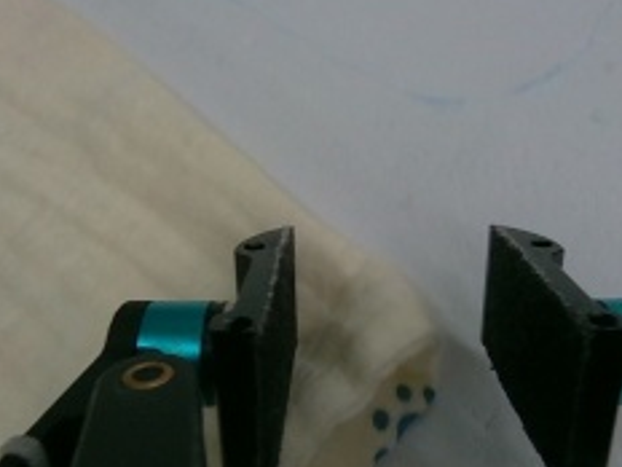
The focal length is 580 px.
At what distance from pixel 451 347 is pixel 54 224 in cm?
8.7

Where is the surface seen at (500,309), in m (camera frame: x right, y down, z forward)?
(0.029, 0.012, 0.089)

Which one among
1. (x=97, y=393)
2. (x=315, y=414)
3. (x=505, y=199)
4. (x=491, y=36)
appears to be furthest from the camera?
(x=491, y=36)

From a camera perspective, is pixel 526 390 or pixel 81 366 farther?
pixel 81 366

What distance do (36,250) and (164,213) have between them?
0.036m

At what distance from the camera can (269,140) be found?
13.7cm

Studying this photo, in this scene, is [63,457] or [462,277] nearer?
[63,457]

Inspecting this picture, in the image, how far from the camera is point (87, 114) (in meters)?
0.137

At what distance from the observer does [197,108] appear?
143mm

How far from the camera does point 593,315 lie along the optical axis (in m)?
0.067

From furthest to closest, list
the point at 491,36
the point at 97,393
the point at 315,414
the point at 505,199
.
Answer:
the point at 491,36 → the point at 505,199 → the point at 315,414 → the point at 97,393

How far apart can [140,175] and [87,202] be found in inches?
0.82

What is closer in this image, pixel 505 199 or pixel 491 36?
pixel 505 199

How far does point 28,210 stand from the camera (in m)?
0.130

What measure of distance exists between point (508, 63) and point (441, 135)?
0.027 m

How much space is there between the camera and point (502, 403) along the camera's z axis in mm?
103

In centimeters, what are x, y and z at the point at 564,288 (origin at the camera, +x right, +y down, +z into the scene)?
(3.3, 0.7, 7.3)

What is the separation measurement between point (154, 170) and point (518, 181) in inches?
2.99

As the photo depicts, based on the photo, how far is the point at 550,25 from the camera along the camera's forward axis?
144 millimetres

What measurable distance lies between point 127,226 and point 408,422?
0.207 feet

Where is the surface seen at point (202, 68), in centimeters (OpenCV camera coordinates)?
(-2.7, -4.1, 14.9)

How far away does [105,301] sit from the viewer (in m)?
0.105

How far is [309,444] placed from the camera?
101 millimetres
